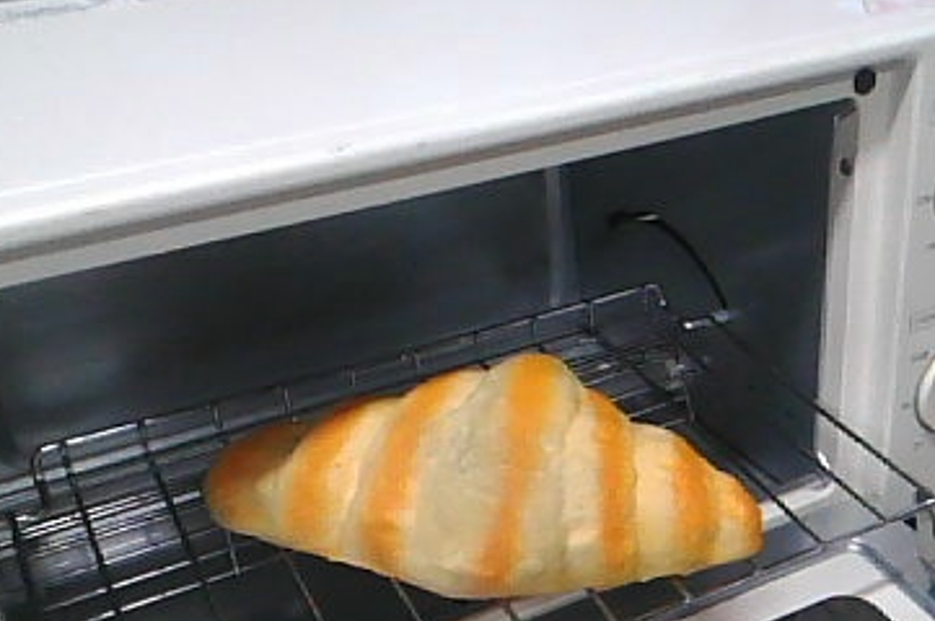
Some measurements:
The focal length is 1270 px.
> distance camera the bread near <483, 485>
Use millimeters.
Approx. 321 mm.
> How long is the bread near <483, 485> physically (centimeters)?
Approx. 13.9 cm.
